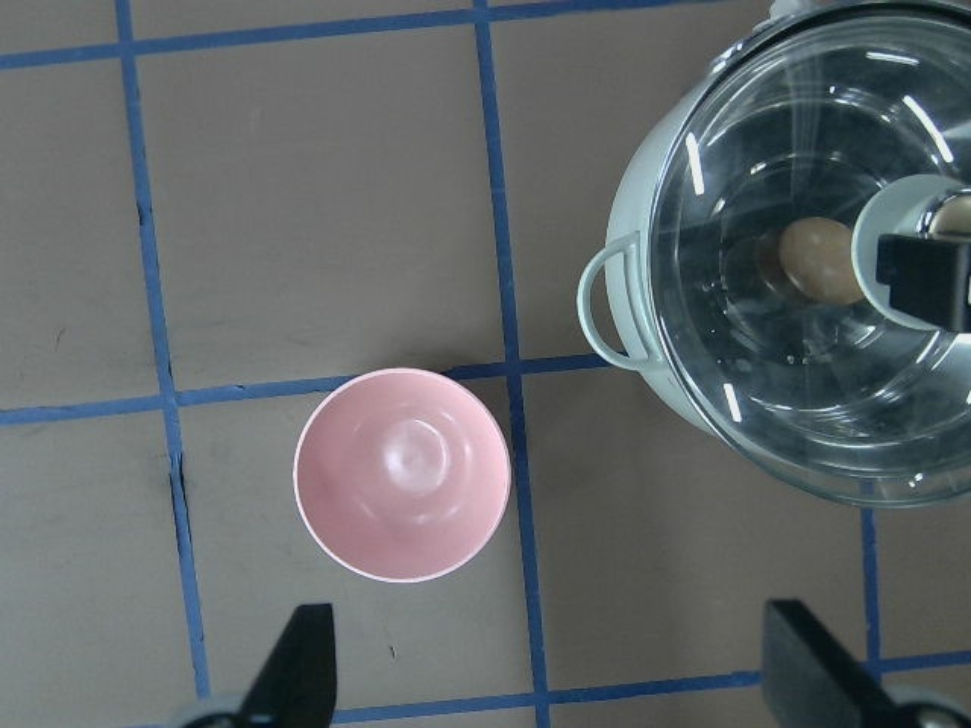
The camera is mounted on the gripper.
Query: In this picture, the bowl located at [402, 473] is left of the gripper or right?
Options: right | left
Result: left
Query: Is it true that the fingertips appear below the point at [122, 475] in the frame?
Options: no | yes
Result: yes
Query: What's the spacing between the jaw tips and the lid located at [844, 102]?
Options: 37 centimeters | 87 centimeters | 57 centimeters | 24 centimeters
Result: 37 centimeters
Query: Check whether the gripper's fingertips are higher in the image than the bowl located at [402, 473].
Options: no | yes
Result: no
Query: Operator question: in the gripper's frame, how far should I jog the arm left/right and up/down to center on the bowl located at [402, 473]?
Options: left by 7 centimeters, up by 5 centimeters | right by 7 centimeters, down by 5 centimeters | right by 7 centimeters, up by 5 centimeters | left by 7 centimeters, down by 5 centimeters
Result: left by 7 centimeters, down by 5 centimeters
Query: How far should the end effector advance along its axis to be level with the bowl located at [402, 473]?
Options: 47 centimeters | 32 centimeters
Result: 32 centimeters
